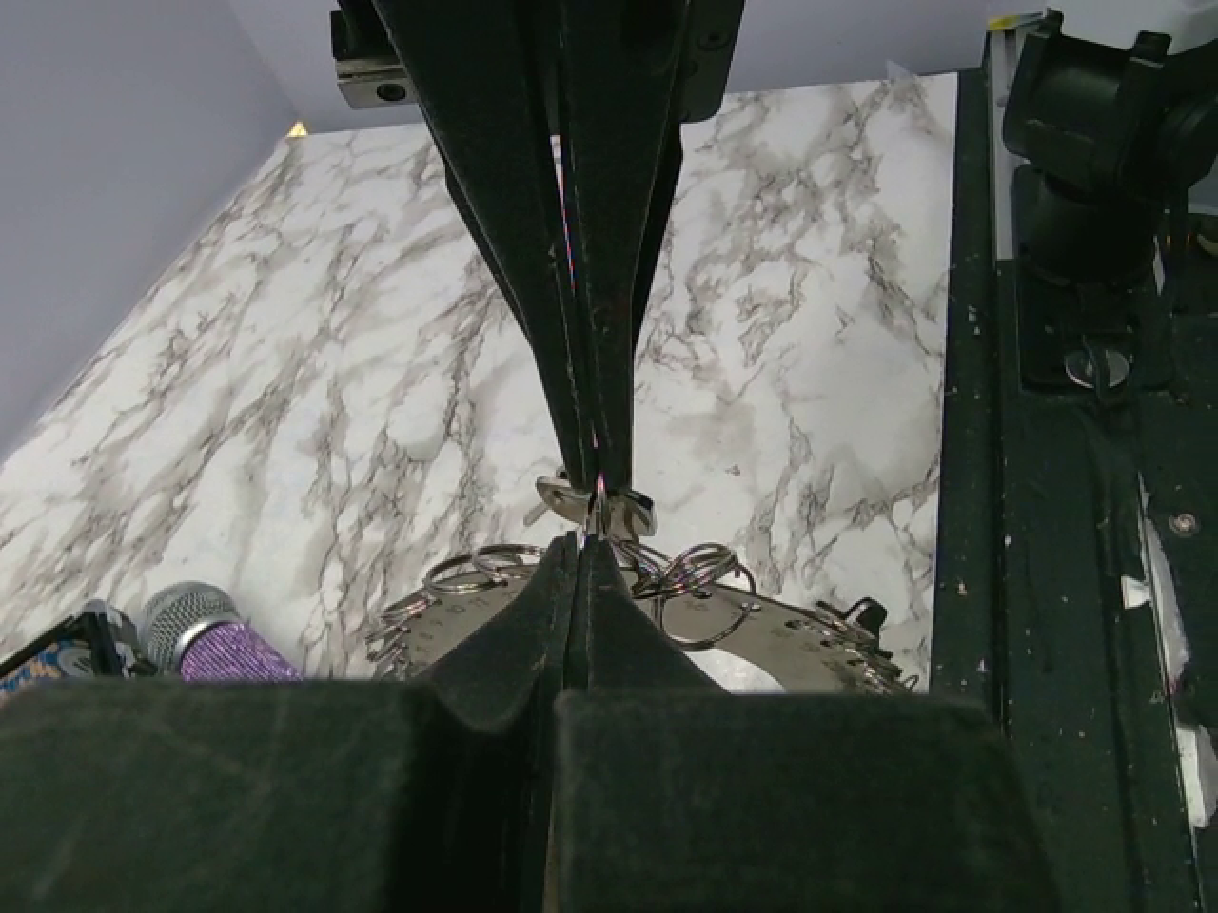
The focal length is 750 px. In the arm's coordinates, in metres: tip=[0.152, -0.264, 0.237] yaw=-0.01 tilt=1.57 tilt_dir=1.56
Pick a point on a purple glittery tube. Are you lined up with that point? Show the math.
Purple glittery tube: pixel (225, 655)
Spot straight below the gripper: (736, 835)
Gap right in the image ≈ -0.247 m
Gap up in the image ≈ 0.089 m
Image right, in the arm's axes = (cos(yaw), sin(yaw)) = (cos(-0.01), sin(-0.01)) = (1.000, -0.010)
Image up, in the arm's axes = (-sin(yaw), cos(yaw)) = (0.010, 1.000)
Move = gap right × image right + gap up × image up = -0.247 × (1.000, -0.010) + 0.089 × (0.010, 1.000) = (-0.246, 0.091) m
New position = tip + move = (0.152, -0.264) + (-0.246, 0.091) = (-0.094, -0.173) m
Length of the move = √((-0.246)² + 0.091²) = 0.262 m
Lined up (within 0.02 m)? 0.262 ≥ 0.02, so no
